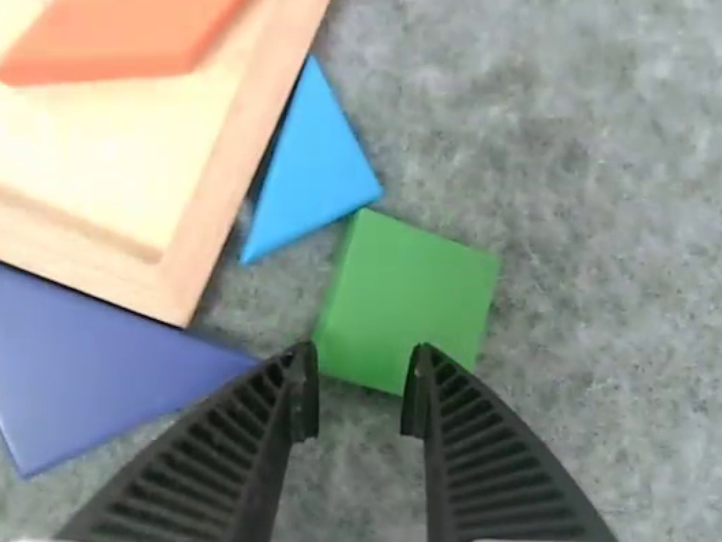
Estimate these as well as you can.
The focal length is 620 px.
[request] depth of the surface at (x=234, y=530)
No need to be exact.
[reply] Roughly 82 millimetres.
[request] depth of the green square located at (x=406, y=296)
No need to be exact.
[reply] Roughly 133 millimetres.
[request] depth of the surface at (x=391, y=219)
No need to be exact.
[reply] Roughly 134 millimetres.
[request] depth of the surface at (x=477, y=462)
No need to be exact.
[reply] Roughly 96 millimetres.
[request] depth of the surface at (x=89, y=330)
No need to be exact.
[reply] Roughly 116 millimetres.
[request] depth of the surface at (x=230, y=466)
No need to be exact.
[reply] Roughly 93 millimetres.
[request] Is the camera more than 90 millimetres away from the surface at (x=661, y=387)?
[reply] Yes.
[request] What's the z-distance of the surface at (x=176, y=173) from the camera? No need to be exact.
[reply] Roughly 128 millimetres.
